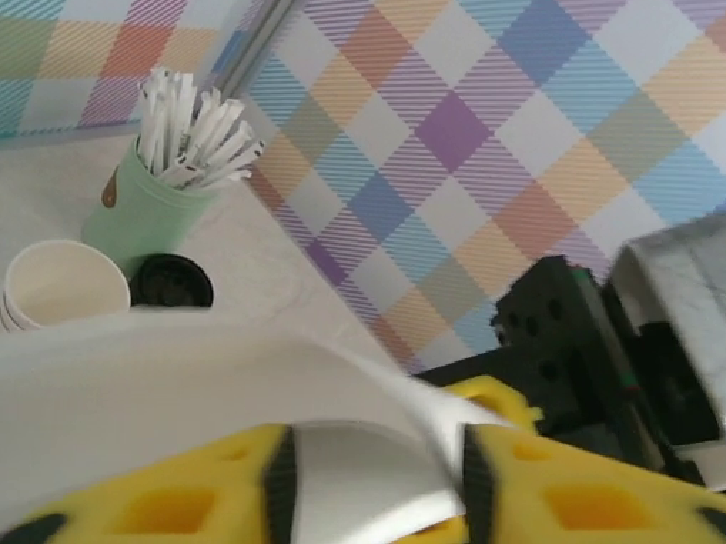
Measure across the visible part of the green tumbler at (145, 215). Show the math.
Actual span ≈ 10.0 cm
Edges: (104, 190), (182, 239)
Apparent span = sqrt((182 - 104)^2 + (239 - 190)^2) = 92 px
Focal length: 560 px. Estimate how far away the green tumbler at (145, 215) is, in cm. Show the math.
Distance from the camera = focal length * actual span / apparent span = 560 * 10.0 / 92 = 60.9 cm
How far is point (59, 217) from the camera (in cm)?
66.2
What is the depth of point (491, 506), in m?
0.067
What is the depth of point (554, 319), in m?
0.172
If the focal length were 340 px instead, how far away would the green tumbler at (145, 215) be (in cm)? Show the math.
Distance from the camera = focal length * actual span / apparent span = 340 * 10.0 / 92 = 37.0 cm
